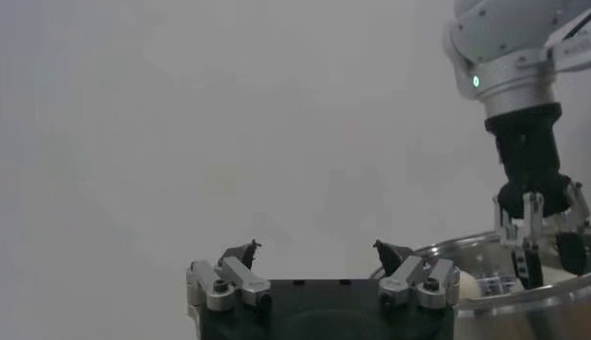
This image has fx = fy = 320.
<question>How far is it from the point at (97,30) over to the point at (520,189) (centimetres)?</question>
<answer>about 79.1 centimeters</answer>
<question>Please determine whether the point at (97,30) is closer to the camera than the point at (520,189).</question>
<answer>no</answer>
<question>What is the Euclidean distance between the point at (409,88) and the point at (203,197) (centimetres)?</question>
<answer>about 52.5 centimeters</answer>
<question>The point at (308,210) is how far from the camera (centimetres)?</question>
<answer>about 69.0 centimeters</answer>
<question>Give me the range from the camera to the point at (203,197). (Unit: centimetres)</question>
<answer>about 67.1 centimeters</answer>
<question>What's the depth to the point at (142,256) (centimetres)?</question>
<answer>about 65.5 centimeters</answer>
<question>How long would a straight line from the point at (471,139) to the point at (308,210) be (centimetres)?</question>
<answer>about 42.5 centimeters</answer>
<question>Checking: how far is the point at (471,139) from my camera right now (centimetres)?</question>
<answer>about 74.7 centimeters</answer>
